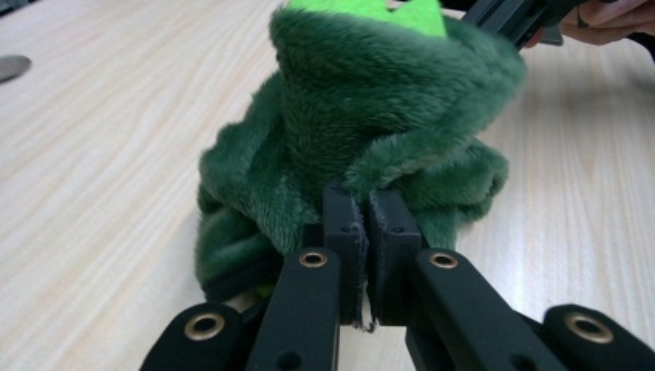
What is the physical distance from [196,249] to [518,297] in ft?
0.490

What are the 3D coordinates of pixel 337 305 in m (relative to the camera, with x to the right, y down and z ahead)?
(0.002, 0.022, 0.060)

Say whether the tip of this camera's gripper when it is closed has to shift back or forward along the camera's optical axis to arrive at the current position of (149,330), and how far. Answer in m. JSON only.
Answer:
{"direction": "forward", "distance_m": 0.035}

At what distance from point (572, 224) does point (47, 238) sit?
28.6 centimetres

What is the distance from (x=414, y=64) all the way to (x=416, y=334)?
6.6 centimetres

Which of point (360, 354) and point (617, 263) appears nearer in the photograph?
point (360, 354)

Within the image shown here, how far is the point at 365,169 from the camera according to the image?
96mm

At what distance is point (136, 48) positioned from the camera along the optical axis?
0.300 meters

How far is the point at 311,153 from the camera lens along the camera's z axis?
0.337 ft

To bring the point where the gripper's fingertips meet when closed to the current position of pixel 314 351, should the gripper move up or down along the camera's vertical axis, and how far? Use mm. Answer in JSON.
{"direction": "down", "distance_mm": 17}

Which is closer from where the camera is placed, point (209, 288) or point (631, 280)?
point (209, 288)

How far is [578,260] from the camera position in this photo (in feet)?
0.560

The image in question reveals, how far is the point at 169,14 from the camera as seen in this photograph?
1.116ft

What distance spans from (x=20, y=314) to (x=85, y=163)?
0.095 metres

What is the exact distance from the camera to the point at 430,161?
0.313 ft

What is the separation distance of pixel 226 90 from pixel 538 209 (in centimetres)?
22.9

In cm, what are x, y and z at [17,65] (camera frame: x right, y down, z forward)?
(-26.3, -10.2, 28.3)

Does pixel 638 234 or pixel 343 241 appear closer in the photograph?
pixel 343 241

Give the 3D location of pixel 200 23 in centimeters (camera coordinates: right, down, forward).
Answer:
(-12.5, -15.9, 32.8)

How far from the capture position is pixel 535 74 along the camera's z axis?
0.275 meters

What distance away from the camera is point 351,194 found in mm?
98

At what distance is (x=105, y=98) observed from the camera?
25.5cm

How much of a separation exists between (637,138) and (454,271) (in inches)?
9.87

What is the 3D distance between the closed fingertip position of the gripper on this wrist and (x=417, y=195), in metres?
0.021

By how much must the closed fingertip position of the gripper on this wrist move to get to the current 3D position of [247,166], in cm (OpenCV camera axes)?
(-3.8, -1.4, 0.4)

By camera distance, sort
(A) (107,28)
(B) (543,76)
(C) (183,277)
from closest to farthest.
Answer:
1. (C) (183,277)
2. (B) (543,76)
3. (A) (107,28)

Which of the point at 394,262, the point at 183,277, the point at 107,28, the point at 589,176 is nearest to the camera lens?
the point at 394,262
